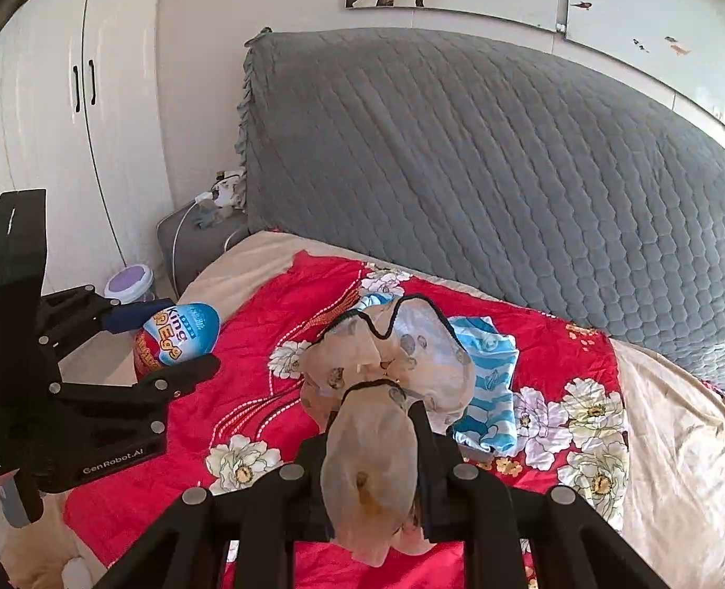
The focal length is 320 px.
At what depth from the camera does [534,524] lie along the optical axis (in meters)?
0.054

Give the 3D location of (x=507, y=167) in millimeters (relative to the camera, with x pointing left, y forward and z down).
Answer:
(-310, 615, -286)

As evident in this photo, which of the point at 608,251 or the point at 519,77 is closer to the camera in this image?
the point at 519,77

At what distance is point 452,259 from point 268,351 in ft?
1.559

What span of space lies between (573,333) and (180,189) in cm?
173.6

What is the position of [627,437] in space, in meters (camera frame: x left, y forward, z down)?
(-0.465, 0.378, 0.238)

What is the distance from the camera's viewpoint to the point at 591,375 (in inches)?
19.52

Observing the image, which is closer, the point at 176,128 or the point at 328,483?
the point at 328,483

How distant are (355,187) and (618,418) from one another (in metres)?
0.769

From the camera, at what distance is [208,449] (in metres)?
0.410

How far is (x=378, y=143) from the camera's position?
0.703 m

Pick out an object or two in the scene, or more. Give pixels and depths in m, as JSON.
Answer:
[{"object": "translucent beige drawstring pouch", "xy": [377, 464], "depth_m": 0.075}, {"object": "grey stool", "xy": [194, 238], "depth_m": 0.997}]

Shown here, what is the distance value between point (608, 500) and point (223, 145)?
165.1 cm

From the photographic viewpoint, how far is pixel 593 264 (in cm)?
61.2

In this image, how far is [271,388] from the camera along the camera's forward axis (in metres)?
0.507

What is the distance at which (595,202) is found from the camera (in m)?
0.554

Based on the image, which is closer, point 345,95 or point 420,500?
point 420,500

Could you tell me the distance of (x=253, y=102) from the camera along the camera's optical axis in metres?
0.766
